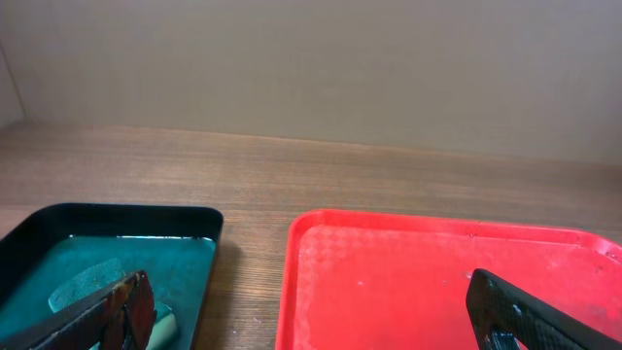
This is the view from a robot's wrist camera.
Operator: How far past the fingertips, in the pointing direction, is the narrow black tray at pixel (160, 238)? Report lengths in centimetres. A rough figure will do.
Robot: Estimated 21cm.
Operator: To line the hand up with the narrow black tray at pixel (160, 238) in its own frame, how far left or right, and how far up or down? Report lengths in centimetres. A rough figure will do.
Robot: Move 16cm left and 14cm down.
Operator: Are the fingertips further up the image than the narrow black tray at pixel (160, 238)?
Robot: No.
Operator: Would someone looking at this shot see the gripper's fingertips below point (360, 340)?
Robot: No.
